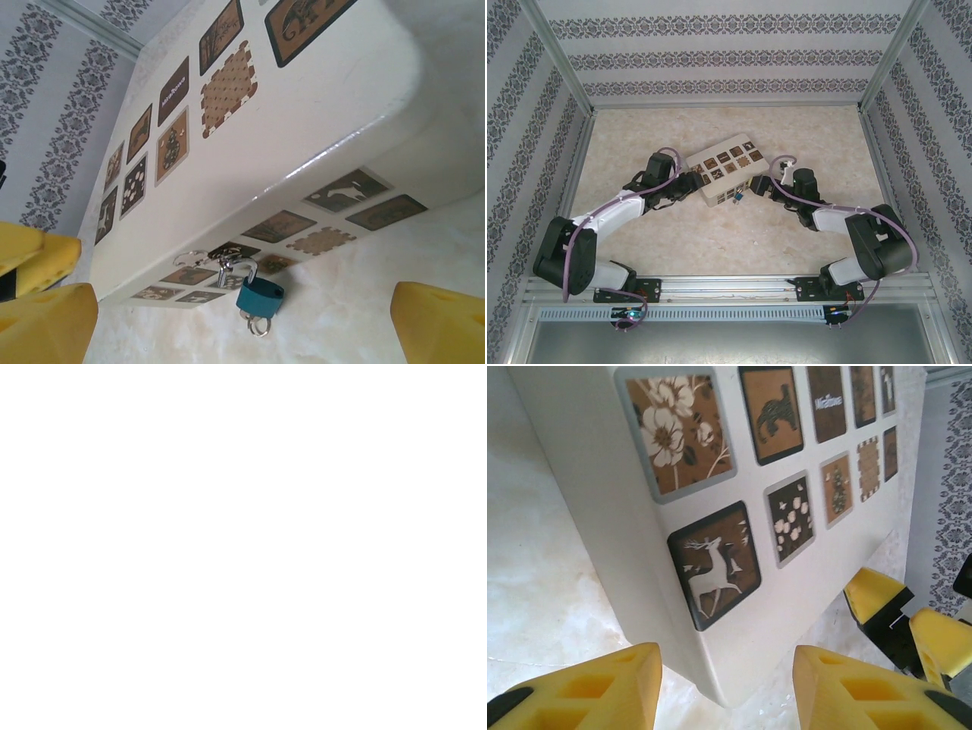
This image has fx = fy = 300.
1. How far left/right must the TCP travel to sit in line with the cream box located at (303, 114)? Tell me briefly.
2.0 cm to the right, roughly.
2. Teleop check: in the wrist view, should I jog up or down to line up with the cream box located at (303, 114), and how far? Tell me briefly.
About 5.0 cm up.
3. Report the distance the cream box located at (303, 114) lies ahead of the fingertips along the gripper's heading. Tell me briefly.
3.4 cm.
